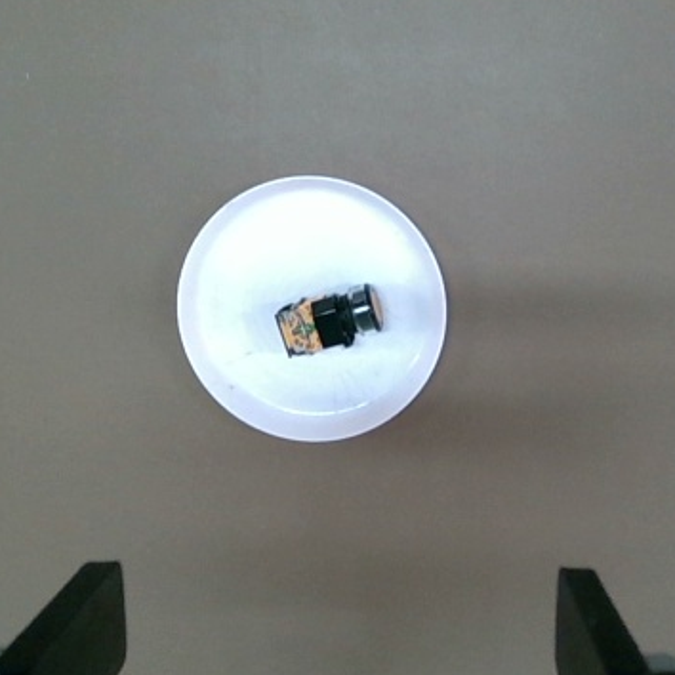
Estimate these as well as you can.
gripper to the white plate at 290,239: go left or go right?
left
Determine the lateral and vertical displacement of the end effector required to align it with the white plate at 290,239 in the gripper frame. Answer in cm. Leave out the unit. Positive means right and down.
[-5.8, -7.3]
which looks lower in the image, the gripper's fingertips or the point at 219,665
the point at 219,665
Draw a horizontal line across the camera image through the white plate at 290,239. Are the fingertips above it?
no
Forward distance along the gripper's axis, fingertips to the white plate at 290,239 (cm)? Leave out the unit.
35.8
